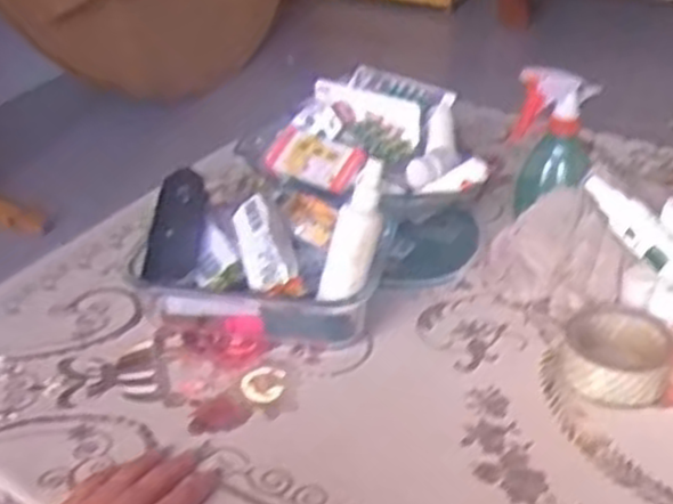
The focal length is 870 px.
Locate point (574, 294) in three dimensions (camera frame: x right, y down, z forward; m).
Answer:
(0.208, 0.037, 0.748)

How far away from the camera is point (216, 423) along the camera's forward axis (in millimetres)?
689

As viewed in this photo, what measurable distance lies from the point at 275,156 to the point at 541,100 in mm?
276

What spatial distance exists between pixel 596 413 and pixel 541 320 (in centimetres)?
12.4

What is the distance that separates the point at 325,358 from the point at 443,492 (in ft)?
0.578

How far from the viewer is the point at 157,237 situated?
2.657 feet

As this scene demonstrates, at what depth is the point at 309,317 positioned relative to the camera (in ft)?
2.442

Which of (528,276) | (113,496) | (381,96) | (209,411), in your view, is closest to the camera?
(113,496)

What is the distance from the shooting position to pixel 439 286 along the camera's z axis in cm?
83.1

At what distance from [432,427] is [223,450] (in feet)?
0.523

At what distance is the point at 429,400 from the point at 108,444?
246 mm

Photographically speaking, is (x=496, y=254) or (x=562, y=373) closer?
(x=562, y=373)

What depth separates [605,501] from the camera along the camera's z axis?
60.1cm

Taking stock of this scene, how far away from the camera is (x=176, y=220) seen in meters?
0.823

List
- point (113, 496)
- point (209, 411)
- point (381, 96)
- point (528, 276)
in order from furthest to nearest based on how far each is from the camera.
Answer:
point (381, 96) → point (528, 276) → point (209, 411) → point (113, 496)

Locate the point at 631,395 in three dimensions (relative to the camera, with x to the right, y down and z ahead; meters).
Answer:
(0.236, 0.115, 0.675)

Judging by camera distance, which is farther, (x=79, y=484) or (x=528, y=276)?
(x=528, y=276)

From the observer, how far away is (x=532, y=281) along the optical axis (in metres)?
0.778

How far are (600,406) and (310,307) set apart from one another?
25.2 cm

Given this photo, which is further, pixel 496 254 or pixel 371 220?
pixel 496 254

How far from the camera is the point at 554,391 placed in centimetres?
69.3

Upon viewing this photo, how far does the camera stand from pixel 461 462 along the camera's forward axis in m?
0.641

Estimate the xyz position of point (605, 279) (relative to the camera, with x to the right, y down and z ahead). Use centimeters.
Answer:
(23.8, 2.5, 75.3)
